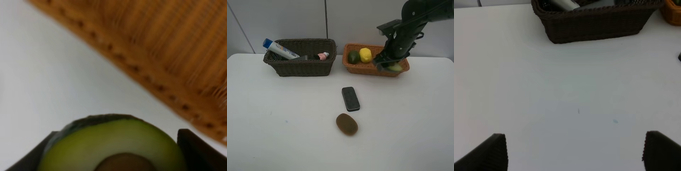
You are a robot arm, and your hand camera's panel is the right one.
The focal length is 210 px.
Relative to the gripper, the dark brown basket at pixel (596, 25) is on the right.
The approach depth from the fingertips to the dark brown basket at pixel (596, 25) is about 16.5 in.
